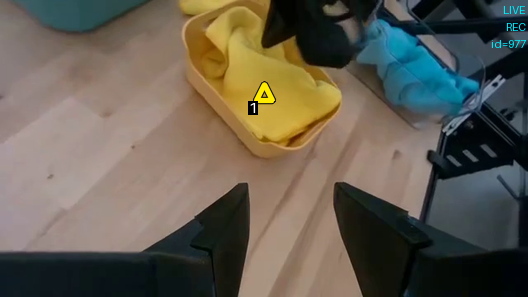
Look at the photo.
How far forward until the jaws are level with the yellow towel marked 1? 9.9 inches
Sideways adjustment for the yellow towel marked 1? 0.5 inches left
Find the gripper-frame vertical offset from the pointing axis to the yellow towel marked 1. 0.4 inches up
